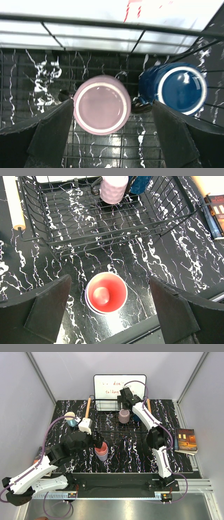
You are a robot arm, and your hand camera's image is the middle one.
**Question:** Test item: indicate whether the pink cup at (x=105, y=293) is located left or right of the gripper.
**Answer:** left

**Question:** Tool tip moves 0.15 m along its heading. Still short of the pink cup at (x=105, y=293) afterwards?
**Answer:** no

